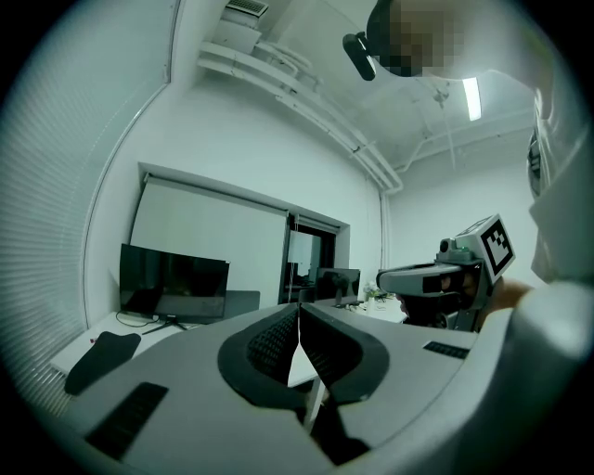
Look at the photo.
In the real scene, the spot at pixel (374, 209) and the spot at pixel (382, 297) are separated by 162 cm, point to point.
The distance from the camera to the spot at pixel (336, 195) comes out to 180 cm.
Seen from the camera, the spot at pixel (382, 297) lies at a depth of 209 cm.
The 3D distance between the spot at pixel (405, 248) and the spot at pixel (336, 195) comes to 188 cm.
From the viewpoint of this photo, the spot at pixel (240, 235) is 121 cm away.
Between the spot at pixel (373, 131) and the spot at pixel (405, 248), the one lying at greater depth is the spot at pixel (405, 248).
